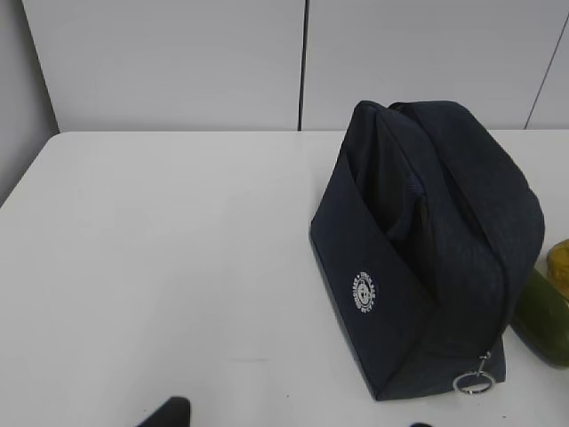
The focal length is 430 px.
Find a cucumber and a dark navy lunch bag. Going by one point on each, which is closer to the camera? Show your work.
Cucumber: at (543, 317), depth: about 40.0 cm
Dark navy lunch bag: at (427, 258), depth: about 31.0 cm
Compare the depths: 31.0 < 40.0
Answer: dark navy lunch bag
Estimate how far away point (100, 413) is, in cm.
35.7
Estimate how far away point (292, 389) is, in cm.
37.6
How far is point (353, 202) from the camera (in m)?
0.403
